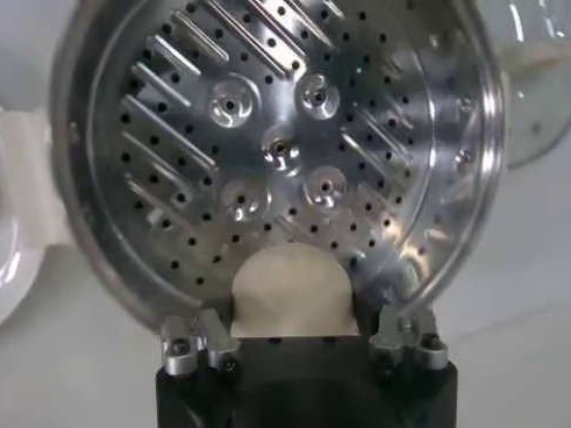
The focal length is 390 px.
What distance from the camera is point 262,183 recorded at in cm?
30.7

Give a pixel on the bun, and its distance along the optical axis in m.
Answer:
[292,291], 0.228 m

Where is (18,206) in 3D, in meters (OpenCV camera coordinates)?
(-0.163, -0.005, 0.233)

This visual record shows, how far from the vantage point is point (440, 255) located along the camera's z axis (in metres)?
0.294

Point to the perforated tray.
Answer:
(293,151)

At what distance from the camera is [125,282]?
0.233 m

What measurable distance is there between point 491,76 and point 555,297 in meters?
0.520

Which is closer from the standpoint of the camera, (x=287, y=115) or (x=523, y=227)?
(x=287, y=115)

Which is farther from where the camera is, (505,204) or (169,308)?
(505,204)

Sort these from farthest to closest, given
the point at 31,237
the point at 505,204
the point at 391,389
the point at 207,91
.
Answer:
the point at 505,204, the point at 207,91, the point at 31,237, the point at 391,389

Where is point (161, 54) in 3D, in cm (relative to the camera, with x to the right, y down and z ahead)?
(-8.9, -11.4, 27.5)

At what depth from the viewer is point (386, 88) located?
33.0 centimetres

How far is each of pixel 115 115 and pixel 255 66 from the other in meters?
0.108

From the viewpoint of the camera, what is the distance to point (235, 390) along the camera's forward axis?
126mm

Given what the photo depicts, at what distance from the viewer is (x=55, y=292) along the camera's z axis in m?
0.428

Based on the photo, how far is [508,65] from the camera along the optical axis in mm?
474

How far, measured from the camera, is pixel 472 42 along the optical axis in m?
0.269

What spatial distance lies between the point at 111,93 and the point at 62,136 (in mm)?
72

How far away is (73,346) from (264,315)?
0.331m
